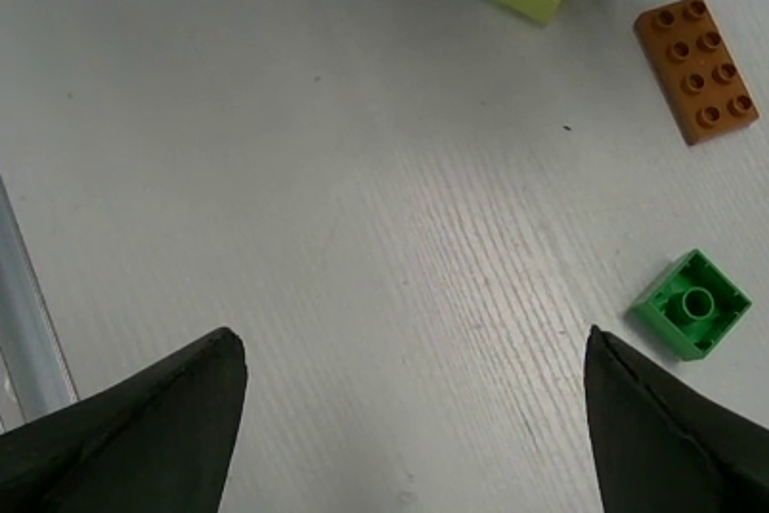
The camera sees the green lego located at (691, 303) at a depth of 30.6 centimeters.
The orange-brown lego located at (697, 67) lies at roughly 33.1 centimeters from the camera.
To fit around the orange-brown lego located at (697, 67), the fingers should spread 3.4 centimeters.
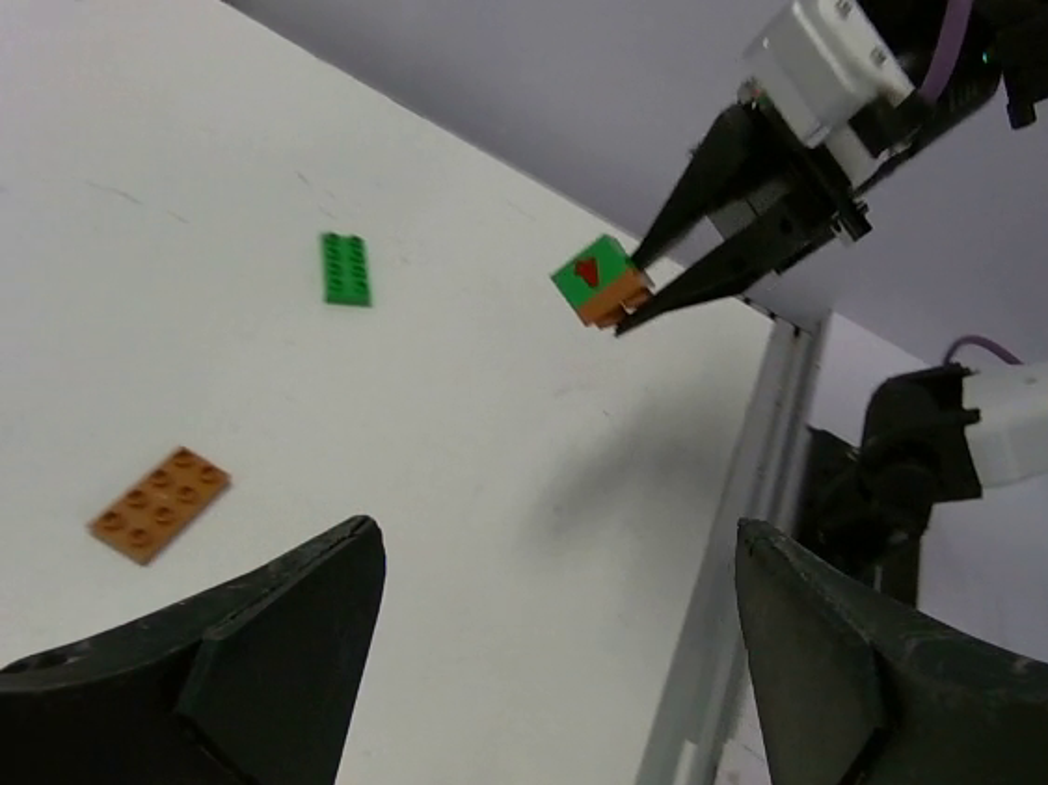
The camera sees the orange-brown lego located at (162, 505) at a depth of 37.5 centimeters.
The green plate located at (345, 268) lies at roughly 52.3 centimeters from the camera.
